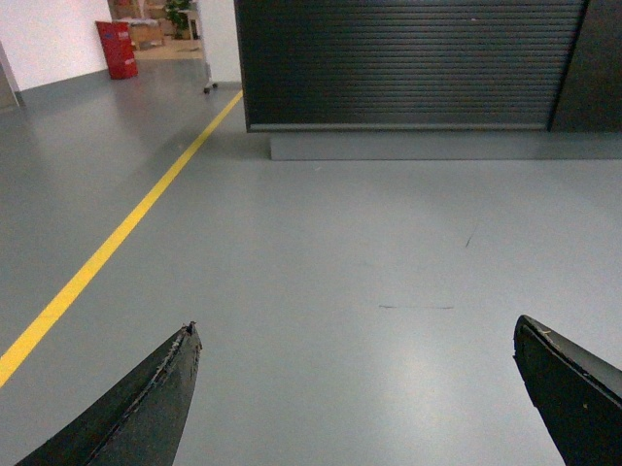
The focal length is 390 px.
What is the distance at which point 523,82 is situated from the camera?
1635mm

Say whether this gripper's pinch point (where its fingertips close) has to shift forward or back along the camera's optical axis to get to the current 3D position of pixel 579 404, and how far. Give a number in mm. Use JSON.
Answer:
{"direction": "back", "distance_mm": 23}

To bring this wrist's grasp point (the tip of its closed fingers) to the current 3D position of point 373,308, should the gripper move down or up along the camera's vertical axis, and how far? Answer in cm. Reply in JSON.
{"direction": "down", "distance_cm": 14.5}

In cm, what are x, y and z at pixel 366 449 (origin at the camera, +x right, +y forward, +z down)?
(8.2, 67.5, 36.5)

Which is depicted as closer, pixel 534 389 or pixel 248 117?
pixel 534 389

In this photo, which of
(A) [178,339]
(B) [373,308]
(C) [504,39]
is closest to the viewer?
(A) [178,339]

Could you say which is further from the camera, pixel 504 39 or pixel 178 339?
pixel 504 39

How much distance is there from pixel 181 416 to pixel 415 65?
1743mm

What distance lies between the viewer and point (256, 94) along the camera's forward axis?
1653 millimetres

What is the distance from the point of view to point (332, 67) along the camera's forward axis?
1600 mm

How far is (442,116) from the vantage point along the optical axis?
1.70 meters

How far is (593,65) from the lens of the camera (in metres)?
1.60

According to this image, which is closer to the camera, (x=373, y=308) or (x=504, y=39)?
(x=373, y=308)

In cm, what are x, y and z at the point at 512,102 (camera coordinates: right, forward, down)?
(83.1, 167.4, -60.0)

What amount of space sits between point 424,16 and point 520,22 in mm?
385

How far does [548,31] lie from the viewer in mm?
1546

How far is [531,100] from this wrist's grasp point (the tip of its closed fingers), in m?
1.92

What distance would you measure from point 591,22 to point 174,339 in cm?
201.1

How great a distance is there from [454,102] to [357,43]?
48.5cm

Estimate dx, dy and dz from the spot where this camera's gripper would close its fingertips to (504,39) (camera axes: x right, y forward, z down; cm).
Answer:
(73.4, 145.7, -83.5)

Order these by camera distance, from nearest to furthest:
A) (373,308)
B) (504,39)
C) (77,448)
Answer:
1. (77,448)
2. (373,308)
3. (504,39)

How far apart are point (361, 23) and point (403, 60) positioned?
0.23 meters

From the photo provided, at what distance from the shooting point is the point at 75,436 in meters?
0.07

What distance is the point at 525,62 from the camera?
5.242 ft

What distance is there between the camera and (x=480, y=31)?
1542 millimetres

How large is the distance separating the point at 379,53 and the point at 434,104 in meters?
0.32

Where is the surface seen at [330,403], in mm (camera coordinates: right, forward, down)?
(21, 751, 314)
